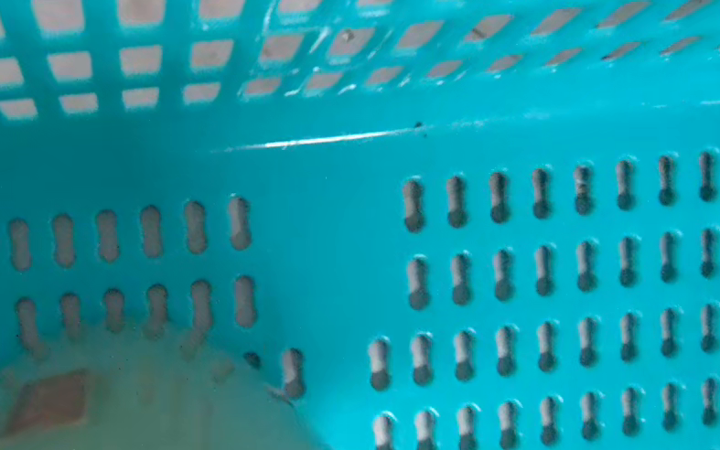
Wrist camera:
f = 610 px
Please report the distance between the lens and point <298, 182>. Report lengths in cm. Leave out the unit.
13.1
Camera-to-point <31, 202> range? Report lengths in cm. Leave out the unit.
11.1
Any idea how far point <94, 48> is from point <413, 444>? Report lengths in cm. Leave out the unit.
10.1
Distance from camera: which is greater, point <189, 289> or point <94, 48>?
point <189, 289>
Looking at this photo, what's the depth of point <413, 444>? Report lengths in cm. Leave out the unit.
14.2
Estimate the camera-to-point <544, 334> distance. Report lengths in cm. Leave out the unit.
15.4
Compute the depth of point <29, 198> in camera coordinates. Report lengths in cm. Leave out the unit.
11.1
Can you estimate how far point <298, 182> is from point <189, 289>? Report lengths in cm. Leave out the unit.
3.1
